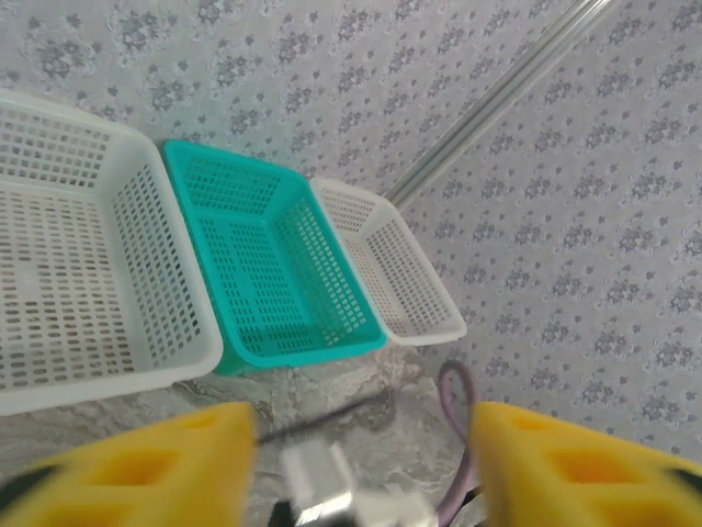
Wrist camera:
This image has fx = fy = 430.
(1) What's the range from the camera to point [101, 180] (centimetres)? Leave out the unit.
Solution: 55.9
(2) Say whether point [659, 300] sits closer to the lens than point [200, 234] does. Reply YES or NO.
Solution: NO
(3) For point [247, 380] and point [343, 500], which is farther from the camera?
Solution: point [247, 380]
(4) From point [101, 180], how far is point [343, 500] (centimetres)? Leave out the unit.
Solution: 54.7
(5) Is the gap between the camera and point [524, 402] smaller than 130 cm? Reply YES or NO.
Solution: YES
(6) Is point [269, 38] at less than 120 cm from the camera? Reply YES or NO.
Solution: YES
(7) Roughly how far is point [200, 234] from point [247, 380] in the actual scene (centimetres)? Leave out the unit.
Solution: 19.7
(8) How much is the distance from point [269, 38] to point [524, 402] (centimetres)? Leave out the unit.
Solution: 72.4
